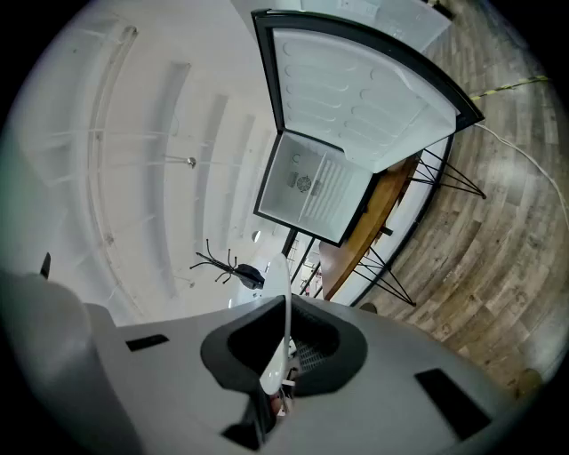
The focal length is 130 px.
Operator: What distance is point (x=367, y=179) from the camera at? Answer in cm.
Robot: about 61.1 cm
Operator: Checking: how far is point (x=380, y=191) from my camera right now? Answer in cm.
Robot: about 55.6 cm
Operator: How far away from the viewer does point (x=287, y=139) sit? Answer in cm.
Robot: about 60.5 cm
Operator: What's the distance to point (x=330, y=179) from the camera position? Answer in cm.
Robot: about 82.4 cm
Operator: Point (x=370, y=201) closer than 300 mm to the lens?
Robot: nope
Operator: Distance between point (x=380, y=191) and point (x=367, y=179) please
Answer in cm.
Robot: about 9.8 cm
